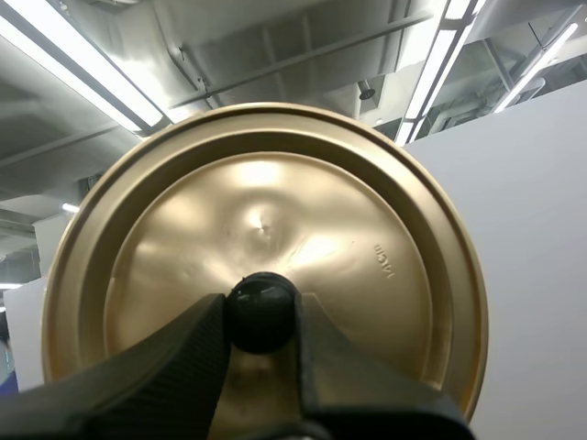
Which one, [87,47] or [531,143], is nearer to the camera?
[531,143]

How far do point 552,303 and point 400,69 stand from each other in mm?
2474

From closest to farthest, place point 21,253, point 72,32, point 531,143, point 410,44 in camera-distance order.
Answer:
point 531,143, point 72,32, point 410,44, point 21,253

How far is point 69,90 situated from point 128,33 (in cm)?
50.6

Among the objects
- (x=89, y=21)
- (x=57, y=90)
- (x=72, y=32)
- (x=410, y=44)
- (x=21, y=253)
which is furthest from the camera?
(x=21, y=253)

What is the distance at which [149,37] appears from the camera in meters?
1.798

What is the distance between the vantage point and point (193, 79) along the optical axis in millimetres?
2106

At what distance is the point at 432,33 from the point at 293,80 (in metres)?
0.910

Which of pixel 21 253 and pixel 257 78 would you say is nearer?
pixel 257 78

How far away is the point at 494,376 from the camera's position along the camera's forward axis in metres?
0.425

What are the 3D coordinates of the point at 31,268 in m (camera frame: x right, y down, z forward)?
(-2.936, 0.535, 3.860)

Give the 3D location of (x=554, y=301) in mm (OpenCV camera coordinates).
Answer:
(311, 100, 432)

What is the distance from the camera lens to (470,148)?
1.550ft

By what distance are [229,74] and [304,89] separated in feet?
1.735

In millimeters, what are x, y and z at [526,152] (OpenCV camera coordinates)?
(297, -87, 462)

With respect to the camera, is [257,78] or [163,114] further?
[257,78]

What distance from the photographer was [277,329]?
0.123 m

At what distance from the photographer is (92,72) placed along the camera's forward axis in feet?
4.962

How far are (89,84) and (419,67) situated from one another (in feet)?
7.681

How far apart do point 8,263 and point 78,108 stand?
2891 millimetres

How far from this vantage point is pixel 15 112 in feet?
6.570

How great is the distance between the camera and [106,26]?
170.5cm

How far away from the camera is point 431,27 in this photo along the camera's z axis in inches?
84.96
